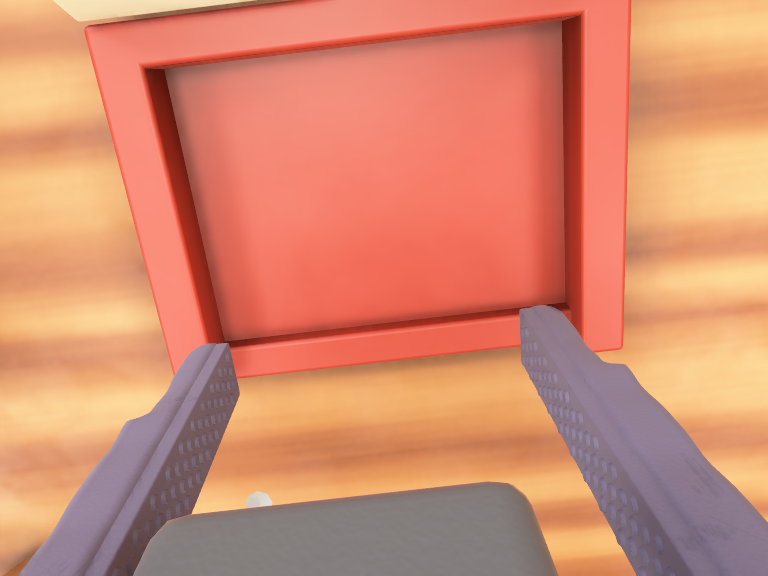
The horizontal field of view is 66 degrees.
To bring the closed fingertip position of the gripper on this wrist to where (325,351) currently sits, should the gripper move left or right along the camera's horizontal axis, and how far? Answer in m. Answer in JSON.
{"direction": "left", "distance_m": 0.022}

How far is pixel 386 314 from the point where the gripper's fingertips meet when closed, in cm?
8.3

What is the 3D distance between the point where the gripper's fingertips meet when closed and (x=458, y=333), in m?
0.085

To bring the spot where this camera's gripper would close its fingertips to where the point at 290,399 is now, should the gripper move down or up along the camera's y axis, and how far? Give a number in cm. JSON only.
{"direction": "down", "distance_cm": 3.3}

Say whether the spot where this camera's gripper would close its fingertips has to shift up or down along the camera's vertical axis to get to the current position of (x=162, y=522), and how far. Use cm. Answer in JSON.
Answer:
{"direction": "down", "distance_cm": 2.5}

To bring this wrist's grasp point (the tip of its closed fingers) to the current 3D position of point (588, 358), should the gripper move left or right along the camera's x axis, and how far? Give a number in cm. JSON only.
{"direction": "right", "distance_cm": 4.7}

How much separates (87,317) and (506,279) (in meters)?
0.181

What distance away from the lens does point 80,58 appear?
0.731 ft

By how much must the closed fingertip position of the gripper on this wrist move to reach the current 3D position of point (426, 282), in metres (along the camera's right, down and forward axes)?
(0.020, -0.020, 0.079)

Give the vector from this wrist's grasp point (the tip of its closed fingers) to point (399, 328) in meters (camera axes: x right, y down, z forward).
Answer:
(0.008, -0.001, 0.078)

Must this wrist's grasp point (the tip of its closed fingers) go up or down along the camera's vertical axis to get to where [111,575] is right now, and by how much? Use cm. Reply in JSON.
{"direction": "down", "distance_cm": 2.5}

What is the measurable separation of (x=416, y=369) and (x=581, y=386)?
151 mm

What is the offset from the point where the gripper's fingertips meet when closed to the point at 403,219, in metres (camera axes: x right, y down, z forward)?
(0.010, -0.046, 0.070)

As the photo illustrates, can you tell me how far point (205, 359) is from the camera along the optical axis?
0.506 feet

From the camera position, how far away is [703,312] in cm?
26.4

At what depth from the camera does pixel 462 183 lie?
23.3 centimetres

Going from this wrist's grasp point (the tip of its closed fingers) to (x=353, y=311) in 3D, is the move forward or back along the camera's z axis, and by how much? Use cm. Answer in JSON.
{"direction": "forward", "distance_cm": 8.2}

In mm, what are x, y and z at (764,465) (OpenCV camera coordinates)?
(188, 88, 292)

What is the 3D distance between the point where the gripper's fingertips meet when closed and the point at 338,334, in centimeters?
8.0

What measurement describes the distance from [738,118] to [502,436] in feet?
0.555
